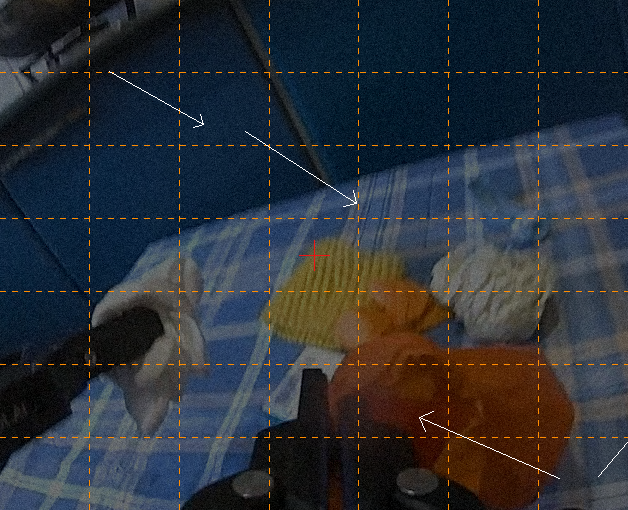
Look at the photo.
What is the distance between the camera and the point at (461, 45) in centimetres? 55.1 cm
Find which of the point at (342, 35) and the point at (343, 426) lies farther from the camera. the point at (342, 35)
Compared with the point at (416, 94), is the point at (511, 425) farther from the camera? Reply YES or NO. NO
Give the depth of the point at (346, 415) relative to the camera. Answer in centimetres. 10.0 cm
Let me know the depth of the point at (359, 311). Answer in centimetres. 28.5 cm
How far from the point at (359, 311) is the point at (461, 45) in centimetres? 41.9 cm
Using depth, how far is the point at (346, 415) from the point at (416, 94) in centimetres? 54.3 cm
